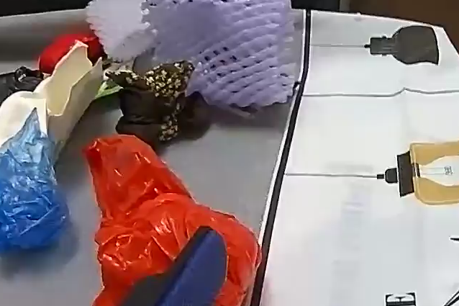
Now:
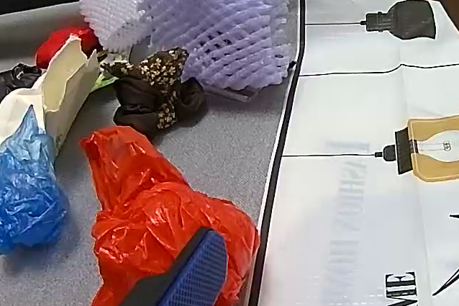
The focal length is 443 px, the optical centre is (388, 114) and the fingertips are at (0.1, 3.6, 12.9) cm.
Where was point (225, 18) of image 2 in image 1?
[232, 35]
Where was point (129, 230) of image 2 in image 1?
[133, 239]
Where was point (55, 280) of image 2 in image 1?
[53, 283]
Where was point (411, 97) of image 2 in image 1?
[413, 121]
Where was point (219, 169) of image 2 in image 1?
[221, 183]
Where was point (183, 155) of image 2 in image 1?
[185, 167]
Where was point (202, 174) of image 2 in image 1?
[204, 187]
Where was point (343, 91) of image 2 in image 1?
[346, 113]
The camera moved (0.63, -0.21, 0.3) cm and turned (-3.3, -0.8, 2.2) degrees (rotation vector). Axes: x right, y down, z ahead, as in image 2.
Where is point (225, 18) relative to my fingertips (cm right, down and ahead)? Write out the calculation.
Same point in image 1: (232, 35)
Lens distortion: too large to triangulate
Depth ≈ 29.9 cm
Right of the camera ≈ -11.7 cm
Down from the camera ≈ -6.9 cm
Offset = (right, down, depth) − fingertips = (-11.7, -6.9, 29.9) − (0.1, 3.6, 12.9) = (-11.8, -10.5, 17.0) cm
Between the fingers? no
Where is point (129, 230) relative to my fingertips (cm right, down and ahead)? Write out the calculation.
Same point in image 1: (133, 239)
Lens distortion: too large to triangulate
Depth ≈ 14.7 cm
Right of the camera ≈ -10.1 cm
Down from the camera ≈ 4.5 cm
Offset = (right, down, depth) − fingertips = (-10.1, 4.5, 14.7) − (0.1, 3.6, 12.9) = (-10.2, 0.9, 1.8) cm
Between the fingers? no
